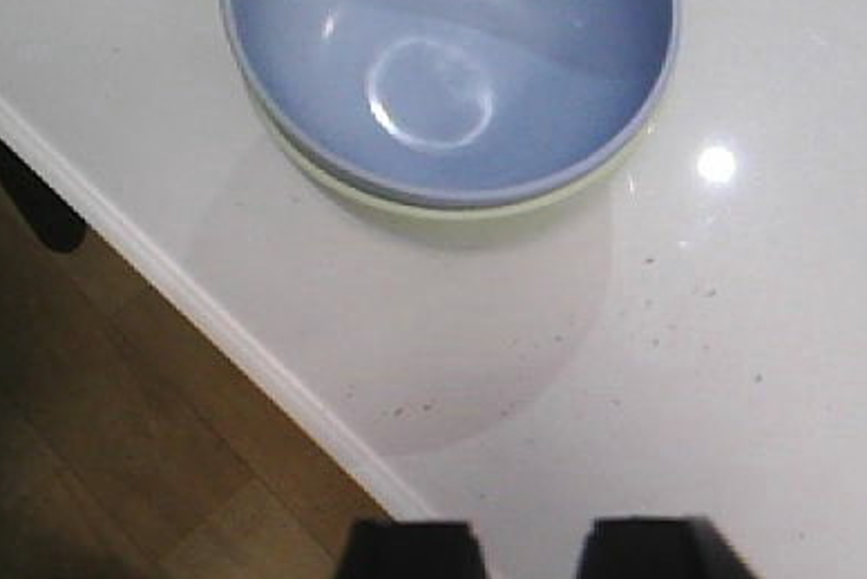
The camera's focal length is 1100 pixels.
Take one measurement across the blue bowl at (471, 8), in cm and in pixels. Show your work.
Actual span ≈ 13.3 cm
Edges: (224, 8), (675, 8)
Span in pixels = 675 − 224 = 451 px
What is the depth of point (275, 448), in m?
1.192
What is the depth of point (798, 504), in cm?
33.7
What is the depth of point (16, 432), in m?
1.199
